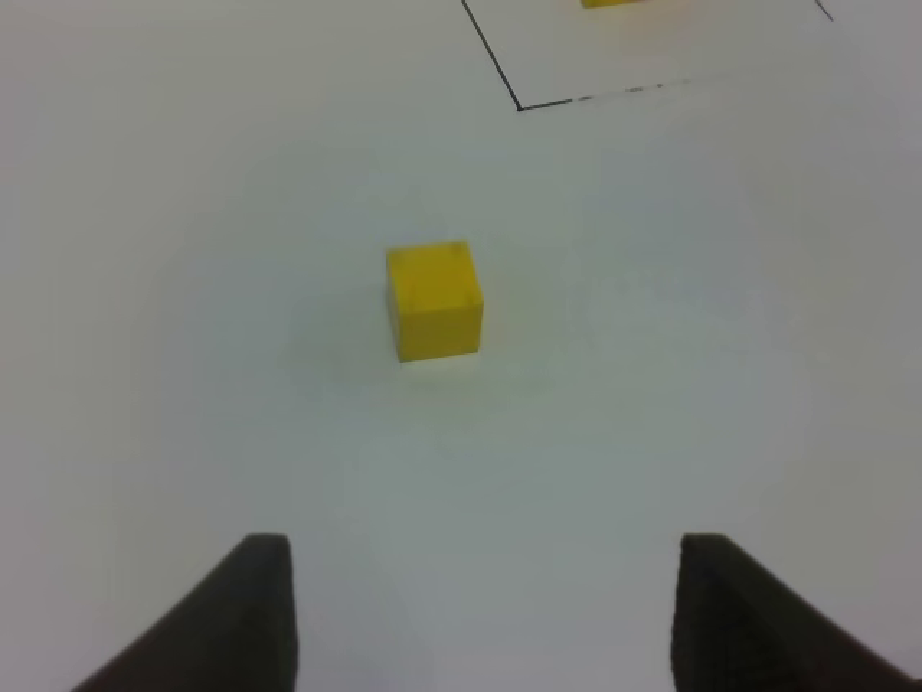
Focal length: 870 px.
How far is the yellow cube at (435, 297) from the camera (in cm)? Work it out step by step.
Real size ≈ 5.5 cm
Edge pixels: (429, 244), (443, 357)
Apparent size = √((443 − 429)² + (357 − 244)²) = 114 px
Distance = focal length × real size ÷ apparent size = 870 × 5.5 ÷ 114 = 42.0 cm
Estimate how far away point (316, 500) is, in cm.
38.4
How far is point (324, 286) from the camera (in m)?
0.456
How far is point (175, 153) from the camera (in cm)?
51.7
